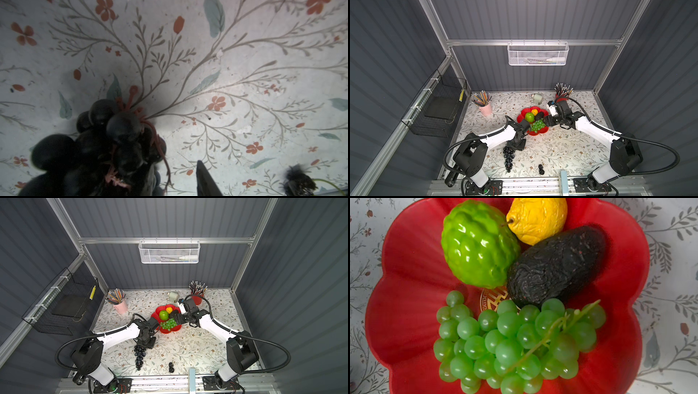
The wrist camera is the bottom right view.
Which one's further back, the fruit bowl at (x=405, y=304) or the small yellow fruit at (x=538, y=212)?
the fruit bowl

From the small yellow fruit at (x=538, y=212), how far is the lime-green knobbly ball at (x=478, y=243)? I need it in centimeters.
5.4 centimetres

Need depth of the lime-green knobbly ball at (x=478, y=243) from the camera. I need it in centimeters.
18.8 centimetres

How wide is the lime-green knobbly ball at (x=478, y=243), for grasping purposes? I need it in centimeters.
6.0 centimetres

